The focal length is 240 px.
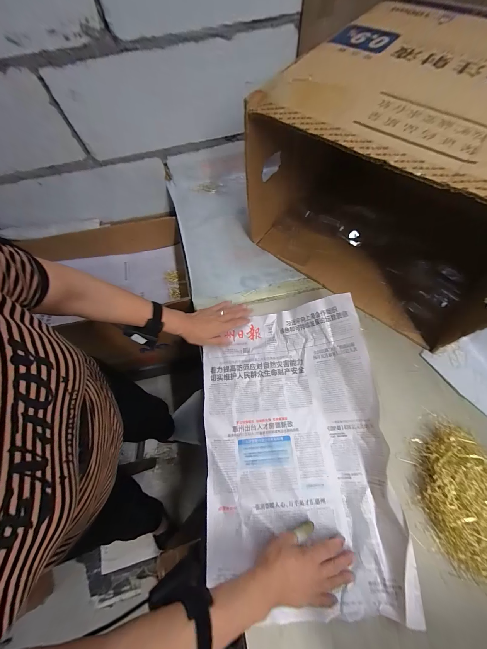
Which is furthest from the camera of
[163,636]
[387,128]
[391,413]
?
[391,413]

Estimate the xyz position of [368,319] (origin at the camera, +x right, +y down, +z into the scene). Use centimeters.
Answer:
(30.5, -1.2, 59.1)

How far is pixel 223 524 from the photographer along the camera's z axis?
0.436m

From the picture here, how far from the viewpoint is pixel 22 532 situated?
7.97 inches

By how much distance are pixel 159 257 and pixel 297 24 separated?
666 millimetres

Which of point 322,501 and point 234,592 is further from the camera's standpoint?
point 322,501

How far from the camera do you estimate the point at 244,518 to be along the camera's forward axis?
42.6 centimetres

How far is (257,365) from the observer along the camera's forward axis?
0.552 m

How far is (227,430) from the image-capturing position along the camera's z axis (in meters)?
0.497

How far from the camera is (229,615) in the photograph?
11.94 inches

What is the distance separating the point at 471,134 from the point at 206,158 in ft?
2.101

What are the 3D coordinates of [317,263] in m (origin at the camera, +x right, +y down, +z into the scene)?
(0.200, -0.164, 0.653)

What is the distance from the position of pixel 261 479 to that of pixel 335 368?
0.262 meters

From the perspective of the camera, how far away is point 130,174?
74.1cm

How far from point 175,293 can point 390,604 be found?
2.684 ft

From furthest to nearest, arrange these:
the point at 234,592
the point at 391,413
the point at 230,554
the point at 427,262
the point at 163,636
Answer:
the point at 427,262 > the point at 391,413 > the point at 230,554 > the point at 234,592 > the point at 163,636

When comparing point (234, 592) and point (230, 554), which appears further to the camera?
point (230, 554)

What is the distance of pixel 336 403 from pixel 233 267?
0.416 metres

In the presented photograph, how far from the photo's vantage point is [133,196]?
0.786 metres

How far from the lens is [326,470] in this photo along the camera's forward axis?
465 millimetres

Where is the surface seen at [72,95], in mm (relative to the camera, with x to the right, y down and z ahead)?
(-397, -532, 565)

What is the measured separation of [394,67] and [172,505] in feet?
4.836

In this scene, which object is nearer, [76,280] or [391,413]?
[76,280]
